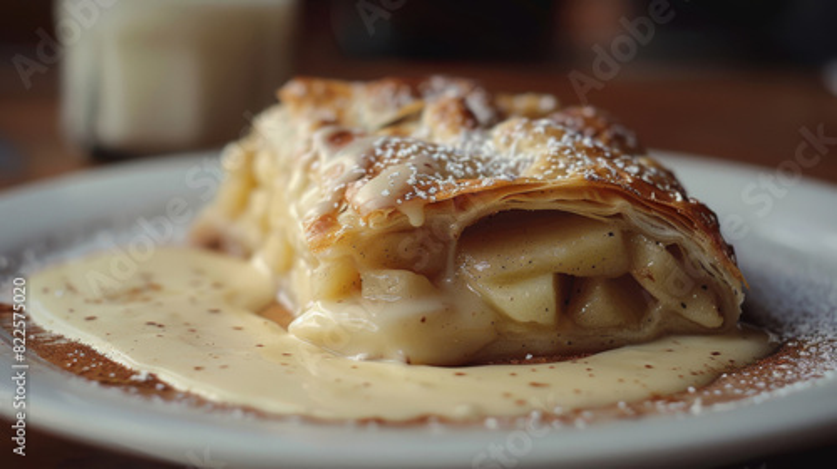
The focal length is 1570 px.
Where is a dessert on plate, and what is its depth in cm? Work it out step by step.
Position in the image: (417, 268)
Opposite edges: (30, 283), (734, 258)
Apparent size = sqrt((734 - 30)^2 + (283 - 258)^2) = 704 px
True size ≈ 15.5 cm
Distance from the camera = focal length * true size / apparent size = 1570 * 15.5 / 704 = 34.6 cm
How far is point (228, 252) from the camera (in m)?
0.427
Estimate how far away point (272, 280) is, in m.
0.401
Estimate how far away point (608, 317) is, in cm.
34.5
